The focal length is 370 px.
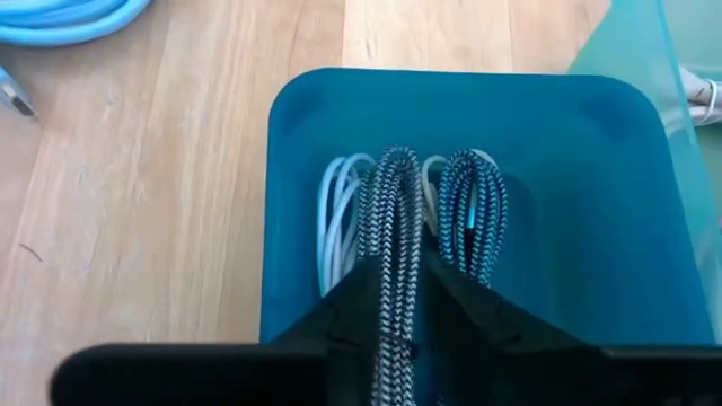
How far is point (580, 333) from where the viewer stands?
0.503ft

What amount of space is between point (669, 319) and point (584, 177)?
61mm

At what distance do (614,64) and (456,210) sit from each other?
0.095m

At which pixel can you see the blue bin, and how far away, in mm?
(564, 148), 153 mm

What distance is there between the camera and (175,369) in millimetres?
36

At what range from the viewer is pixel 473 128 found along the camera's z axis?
0.475ft

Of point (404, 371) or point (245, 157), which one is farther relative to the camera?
point (245, 157)

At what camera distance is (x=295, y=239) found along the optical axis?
0.401 feet

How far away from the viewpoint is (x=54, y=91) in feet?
0.595

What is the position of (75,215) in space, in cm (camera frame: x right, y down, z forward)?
(-13.1, 0.5, 16.6)

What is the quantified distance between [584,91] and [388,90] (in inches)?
2.74

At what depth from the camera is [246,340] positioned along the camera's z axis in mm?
157

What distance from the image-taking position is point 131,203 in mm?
169

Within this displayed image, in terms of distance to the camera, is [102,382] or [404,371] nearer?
[102,382]

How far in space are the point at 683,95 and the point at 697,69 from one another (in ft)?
0.414

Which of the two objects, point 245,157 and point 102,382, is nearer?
point 102,382

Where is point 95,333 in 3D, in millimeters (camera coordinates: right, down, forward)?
(-113, 54, 154)

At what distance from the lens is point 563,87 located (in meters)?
0.128
